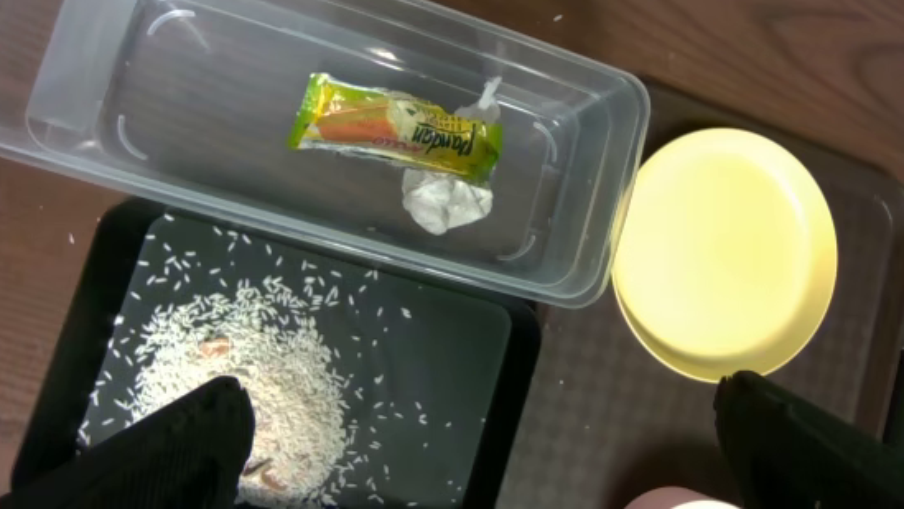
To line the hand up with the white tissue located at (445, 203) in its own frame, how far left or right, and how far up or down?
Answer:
Shift 2.2 cm left and 7.3 cm down.
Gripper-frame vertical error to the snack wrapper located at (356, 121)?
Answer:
You'd move 2.5 cm down.
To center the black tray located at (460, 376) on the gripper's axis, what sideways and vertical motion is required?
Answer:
The gripper should go 1.3 cm left and 19.5 cm down.
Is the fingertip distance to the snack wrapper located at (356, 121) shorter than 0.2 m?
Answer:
no
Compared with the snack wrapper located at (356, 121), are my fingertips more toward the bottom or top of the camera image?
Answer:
The fingertips are closer to the bottom edge than the snack wrapper located at (356, 121).
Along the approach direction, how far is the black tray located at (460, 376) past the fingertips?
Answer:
Still 21.6 cm.
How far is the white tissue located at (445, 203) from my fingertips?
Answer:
Around 25.2 cm, I'd say.
